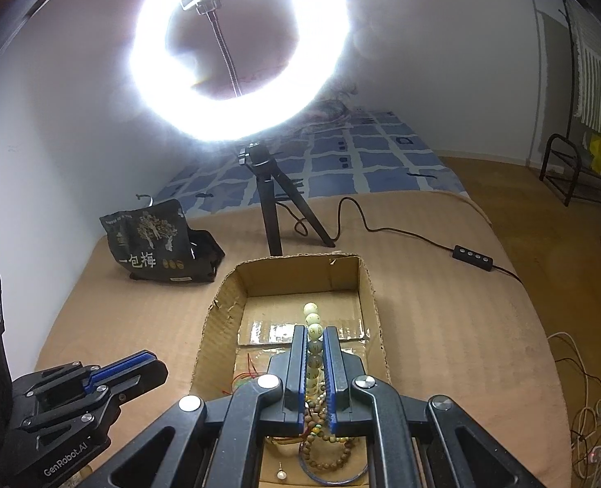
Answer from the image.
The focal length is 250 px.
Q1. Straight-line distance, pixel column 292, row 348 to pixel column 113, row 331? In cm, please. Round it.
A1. 43

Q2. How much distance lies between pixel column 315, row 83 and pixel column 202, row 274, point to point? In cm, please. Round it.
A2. 32

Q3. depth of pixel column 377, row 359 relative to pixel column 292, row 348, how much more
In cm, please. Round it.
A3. 11

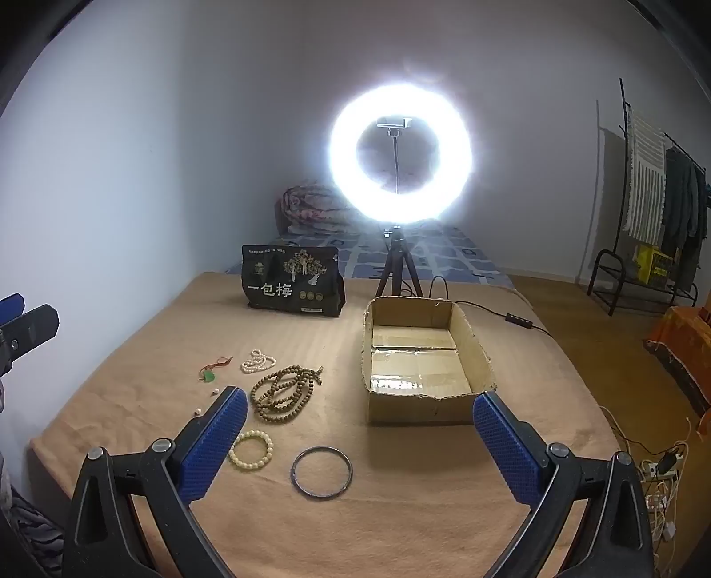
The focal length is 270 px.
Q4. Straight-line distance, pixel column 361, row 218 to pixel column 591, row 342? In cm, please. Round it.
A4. 138

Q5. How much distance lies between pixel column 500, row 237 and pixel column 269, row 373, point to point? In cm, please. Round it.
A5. 182

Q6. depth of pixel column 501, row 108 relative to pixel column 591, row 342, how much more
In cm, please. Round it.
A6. 23

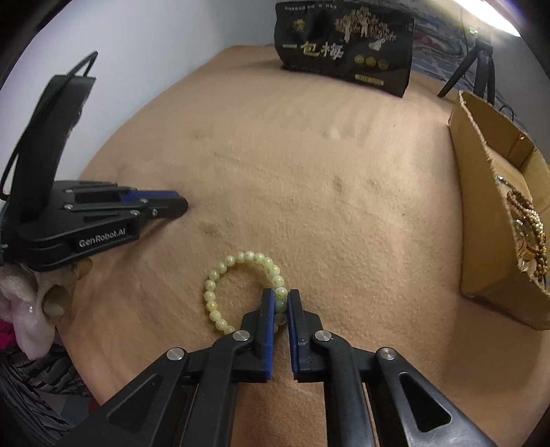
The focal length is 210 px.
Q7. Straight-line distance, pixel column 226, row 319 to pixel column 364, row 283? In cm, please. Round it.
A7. 9

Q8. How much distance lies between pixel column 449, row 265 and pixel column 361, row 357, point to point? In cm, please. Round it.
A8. 11

